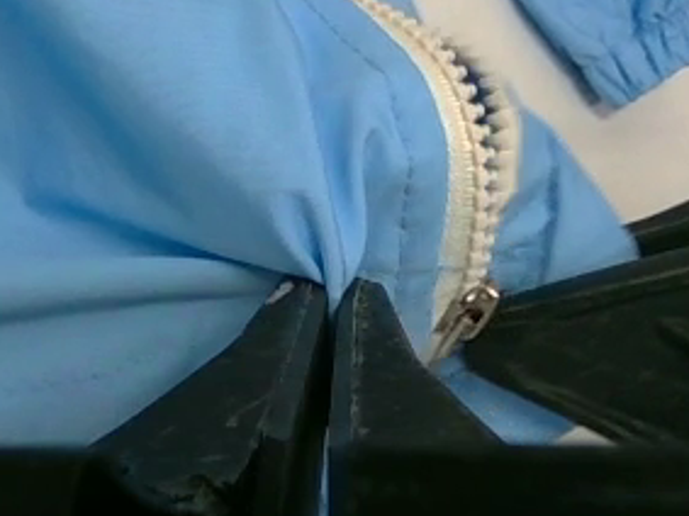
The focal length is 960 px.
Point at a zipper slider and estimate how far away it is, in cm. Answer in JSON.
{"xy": [478, 303], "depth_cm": 16.3}
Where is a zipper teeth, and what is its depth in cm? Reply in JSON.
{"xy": [478, 110], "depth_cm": 15.9}
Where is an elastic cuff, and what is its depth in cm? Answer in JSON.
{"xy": [661, 47], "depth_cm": 51.0}
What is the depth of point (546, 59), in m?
0.48
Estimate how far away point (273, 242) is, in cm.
14.0
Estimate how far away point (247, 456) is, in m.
0.08
